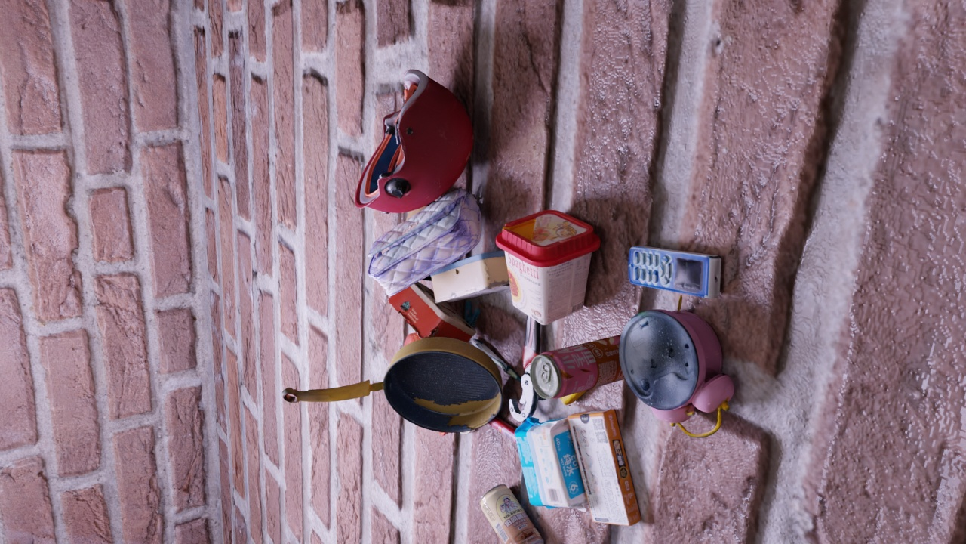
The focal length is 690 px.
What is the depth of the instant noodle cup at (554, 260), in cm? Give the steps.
Endpoints: (547, 209), (547, 324)
Physical size ≈ 15.7 cm
Size in pixels = 324 - 209 = 115 px
Distance = focal length · physical size / size in pixels = 690 · 15.7 / 115 = 94.2 cm
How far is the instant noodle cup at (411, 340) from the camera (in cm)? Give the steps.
Endpoints: (405, 335), (446, 435)
Physical size ≈ 19.6 cm
Size in pixels = √((446 - 405)² + (435 - 335)²) = 108 px
Distance = focal length · physical size / size in pixels = 690 · 19.6 / 108 = 125.2 cm
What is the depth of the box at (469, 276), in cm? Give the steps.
Endpoints: (432, 286), (507, 268)
Physical size ≈ 12.1 cm
Size in pixels = √((507 - 432)² + (286 - 268)²) = 77 px
Distance = focal length · physical size / size in pixels = 690 · 12.1 / 77 = 108.4 cm
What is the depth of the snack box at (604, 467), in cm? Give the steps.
Endpoints: (590, 411), (618, 524)
Physical size ≈ 16.1 cm
Size in pixels = √((618 - 590)² + (524 - 411)²) = 116 px
Distance = focal length · physical size / size in pixels = 690 · 16.1 / 116 = 95.8 cm
